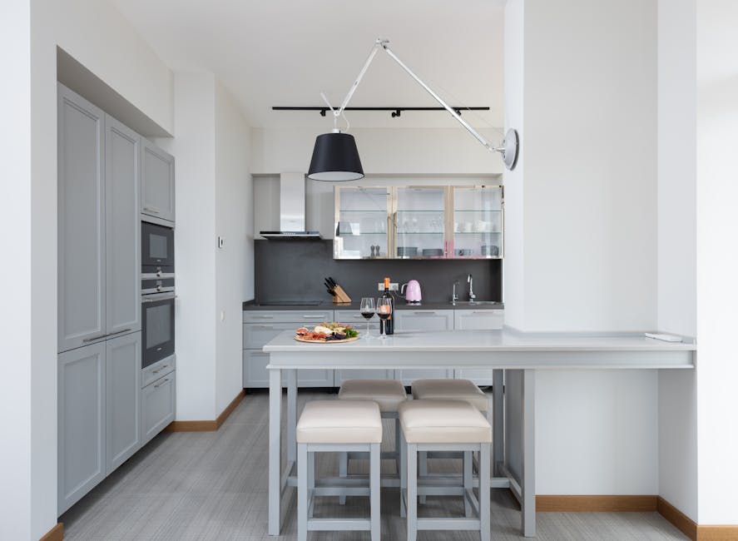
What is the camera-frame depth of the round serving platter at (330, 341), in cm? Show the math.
Edges: (294, 339), (358, 339)
Actual size parallel to the image plane ≈ 31.5 cm
Apparent size = 358 - 294 = 64 px
Focal length ≈ 500 px
Distance from the camera = focal length × actual size / apparent size = 500 × 31.5 / 64 = 246.1 cm
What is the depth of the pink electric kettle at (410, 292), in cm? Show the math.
Edges: (412, 279), (412, 303)
Actual size parallel to the image plane ≈ 26.7 cm
Apparent size = 303 - 279 = 24 px
Distance from the camera = focal length × actual size / apparent size = 500 × 26.7 / 24 = 556.2 cm
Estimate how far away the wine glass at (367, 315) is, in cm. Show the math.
Edges: (369, 297), (366, 337)
Actual size parallel to the image plane ≈ 20.7 cm
Apparent size = √((369 - 366)² + (337 - 297)²) = 40 px
Distance from the camera = focal length × actual size / apparent size = 500 × 20.7 / 40 = 258.8 cm
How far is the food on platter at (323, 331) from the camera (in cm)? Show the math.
Edges: (294, 335), (359, 332)
Actual size parallel to the image plane ≈ 32.2 cm
Apparent size = √((359 - 294)² + (335 - 332)²) = 65 px
Distance from the camera = focal length × actual size / apparent size = 500 × 32.2 / 65 = 247.7 cm
